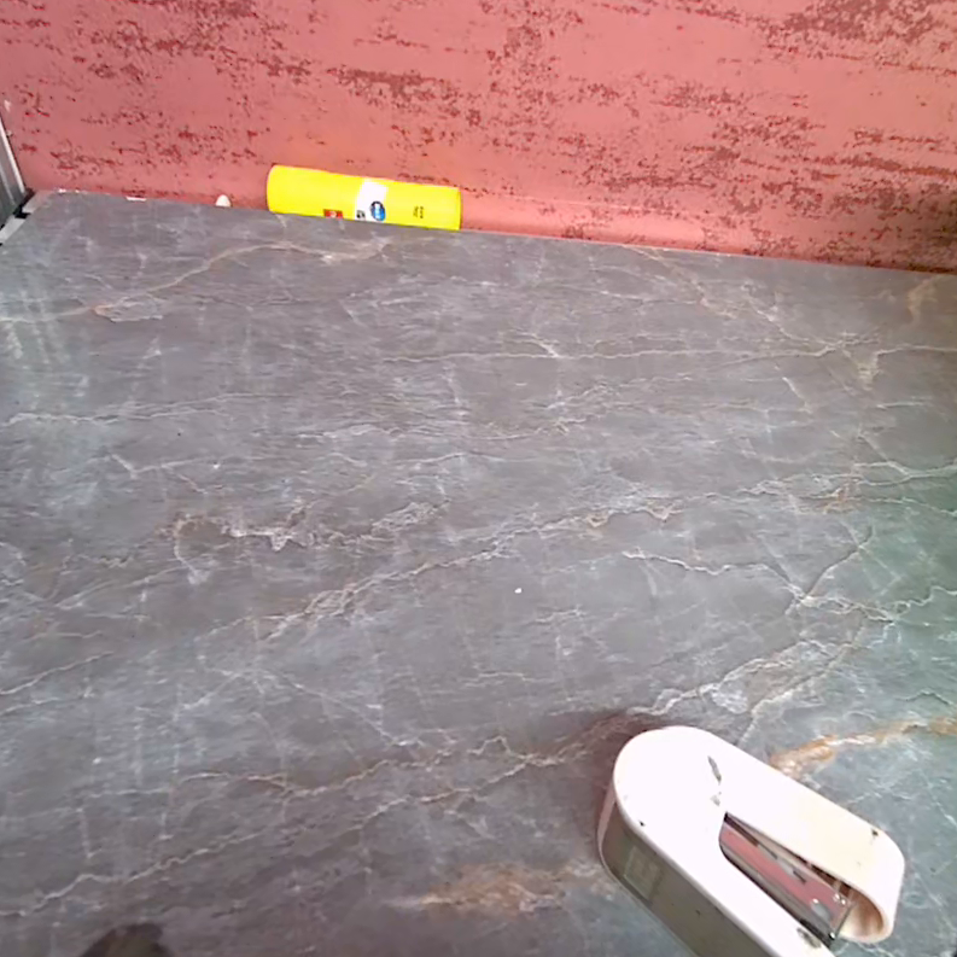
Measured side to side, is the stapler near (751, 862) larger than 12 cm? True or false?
False.

